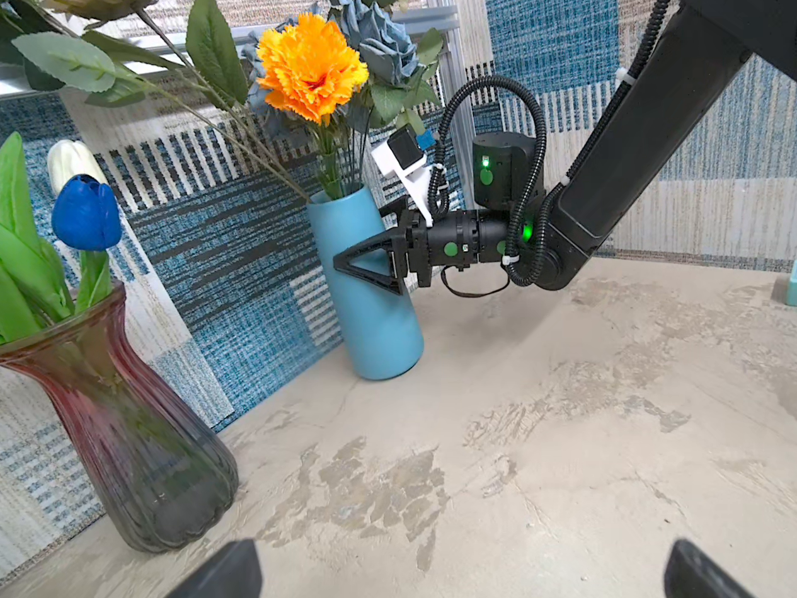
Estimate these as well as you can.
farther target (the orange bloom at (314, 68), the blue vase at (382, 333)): blue vase
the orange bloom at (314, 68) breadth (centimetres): 8.4
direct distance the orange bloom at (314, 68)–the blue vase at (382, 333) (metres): 0.264
